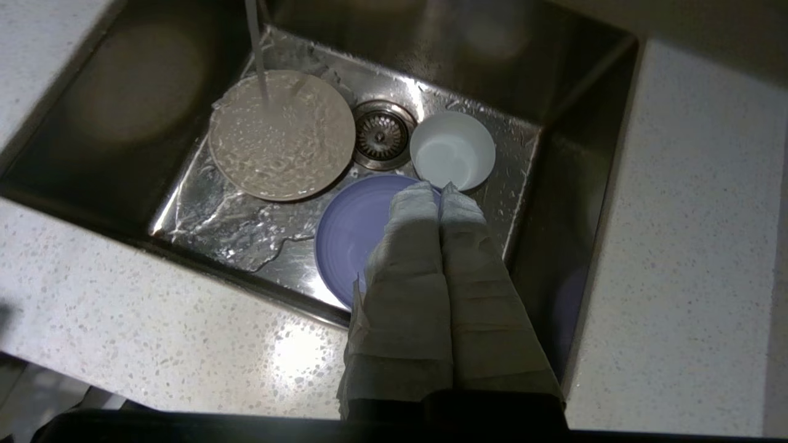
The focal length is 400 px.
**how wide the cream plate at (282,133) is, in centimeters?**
Measured across, the cream plate at (282,133) comes to 19.9cm.

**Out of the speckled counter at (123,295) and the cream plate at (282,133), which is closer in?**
Of the cream plate at (282,133) and the speckled counter at (123,295), the one nearer the lens is the speckled counter.

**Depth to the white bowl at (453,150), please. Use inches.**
Looking through the camera, the white bowl at (453,150) is about 23.3in away.

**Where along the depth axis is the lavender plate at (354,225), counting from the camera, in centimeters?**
In this image, the depth of the lavender plate at (354,225) is roughly 53.0cm.

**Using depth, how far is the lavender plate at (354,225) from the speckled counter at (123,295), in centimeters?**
Measured point to point, the lavender plate at (354,225) and the speckled counter at (123,295) are 28.3cm apart.

